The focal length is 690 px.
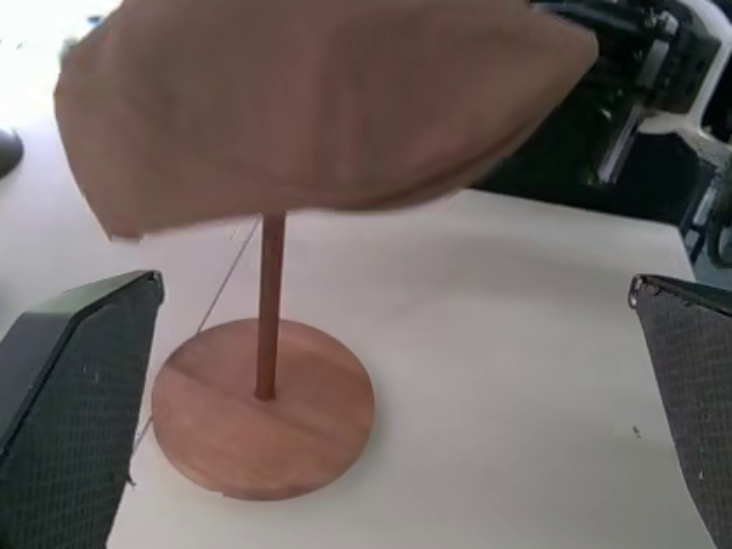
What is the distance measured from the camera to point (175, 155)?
250mm

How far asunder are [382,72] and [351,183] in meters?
0.041

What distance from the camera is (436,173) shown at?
0.252 m

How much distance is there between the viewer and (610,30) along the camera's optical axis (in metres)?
0.303

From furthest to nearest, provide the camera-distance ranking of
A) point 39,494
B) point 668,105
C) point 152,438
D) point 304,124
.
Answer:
point 152,438 > point 668,105 > point 304,124 > point 39,494

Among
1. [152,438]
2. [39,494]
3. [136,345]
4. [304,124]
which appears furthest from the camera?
[152,438]

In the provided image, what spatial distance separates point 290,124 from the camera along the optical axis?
24.4 cm

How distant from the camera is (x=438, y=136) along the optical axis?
0.248 m

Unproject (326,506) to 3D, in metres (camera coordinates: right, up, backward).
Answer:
(-0.022, -0.129, -0.385)

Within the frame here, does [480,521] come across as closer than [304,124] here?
No

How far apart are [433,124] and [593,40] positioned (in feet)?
0.221

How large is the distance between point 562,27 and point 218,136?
0.132 m

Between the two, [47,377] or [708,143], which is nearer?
[47,377]

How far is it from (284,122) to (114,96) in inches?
2.54

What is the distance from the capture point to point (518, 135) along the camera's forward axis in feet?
0.833

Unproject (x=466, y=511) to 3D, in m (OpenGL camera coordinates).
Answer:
(0.056, -0.134, -0.396)

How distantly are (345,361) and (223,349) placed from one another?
0.265 ft

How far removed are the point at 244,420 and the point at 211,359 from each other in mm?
54

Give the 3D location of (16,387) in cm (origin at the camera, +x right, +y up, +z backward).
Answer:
(-3.4, -1.1, -6.6)

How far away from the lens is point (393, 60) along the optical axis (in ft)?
0.798

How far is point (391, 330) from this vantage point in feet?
1.665

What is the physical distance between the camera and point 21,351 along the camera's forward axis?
7.1 cm

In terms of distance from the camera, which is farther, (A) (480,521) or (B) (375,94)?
(A) (480,521)
